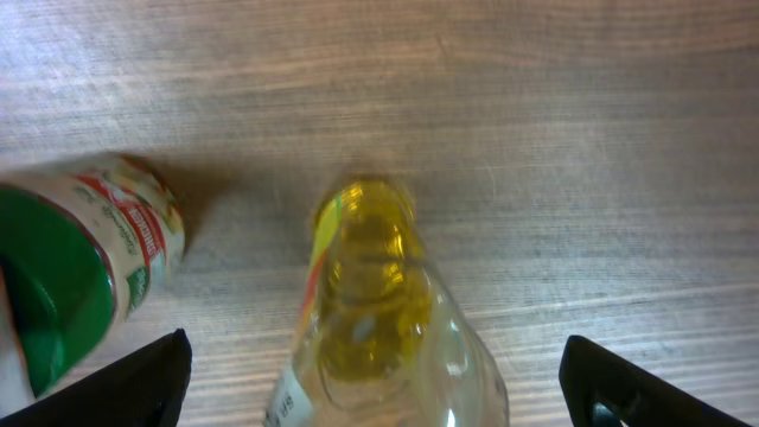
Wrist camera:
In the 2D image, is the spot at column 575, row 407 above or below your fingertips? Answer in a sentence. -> In the 2D image, the spot at column 575, row 407 is below the fingertips.
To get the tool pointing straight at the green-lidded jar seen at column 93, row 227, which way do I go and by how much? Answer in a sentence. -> You'd go 0.088 meters left and 0.018 meters up.
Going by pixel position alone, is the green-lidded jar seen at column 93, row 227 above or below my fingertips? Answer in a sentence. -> The green-lidded jar seen at column 93, row 227 appears above the fingertips in the picture.
